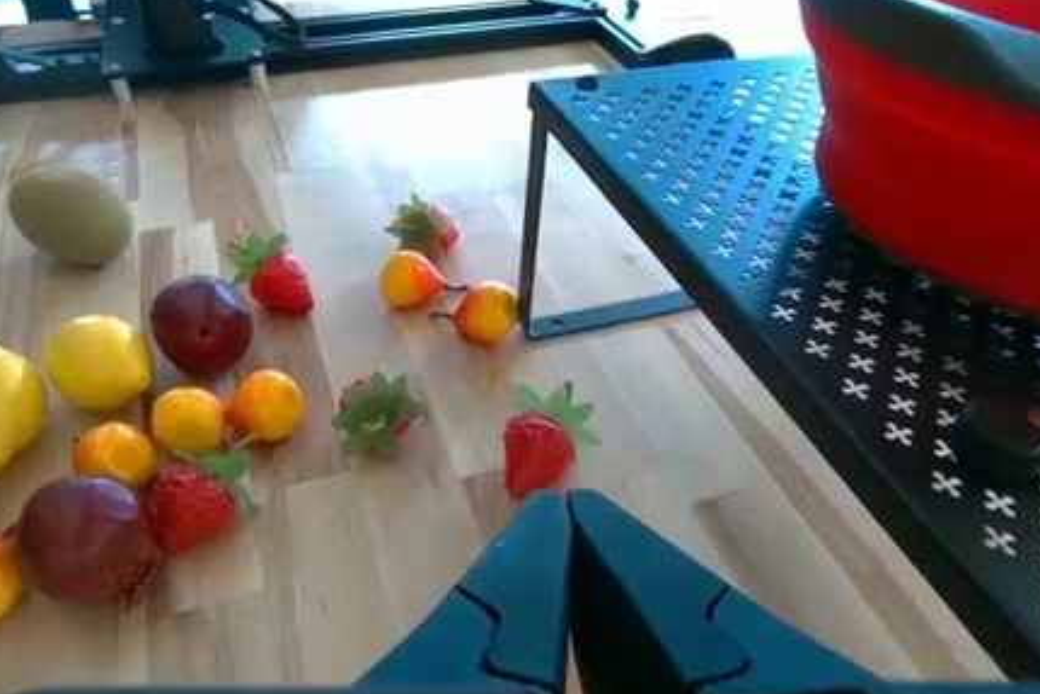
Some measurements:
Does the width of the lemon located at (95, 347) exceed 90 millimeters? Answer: No.
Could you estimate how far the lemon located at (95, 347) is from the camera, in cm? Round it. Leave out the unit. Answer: 35
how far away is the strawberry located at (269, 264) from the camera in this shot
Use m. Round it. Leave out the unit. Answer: 0.42
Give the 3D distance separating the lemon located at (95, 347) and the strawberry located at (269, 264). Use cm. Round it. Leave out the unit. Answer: 10
